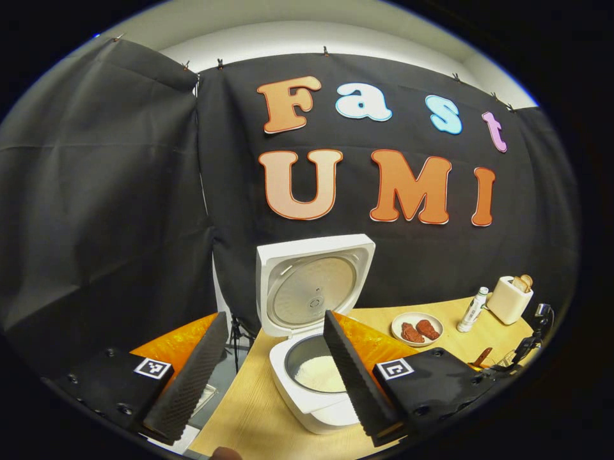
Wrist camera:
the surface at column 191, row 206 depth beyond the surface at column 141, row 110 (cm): 32
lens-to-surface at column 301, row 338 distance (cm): 40
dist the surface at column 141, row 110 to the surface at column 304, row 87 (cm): 63
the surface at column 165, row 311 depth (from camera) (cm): 53
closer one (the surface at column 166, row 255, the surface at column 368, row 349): surface at column 368, row 349
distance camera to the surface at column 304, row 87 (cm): 64
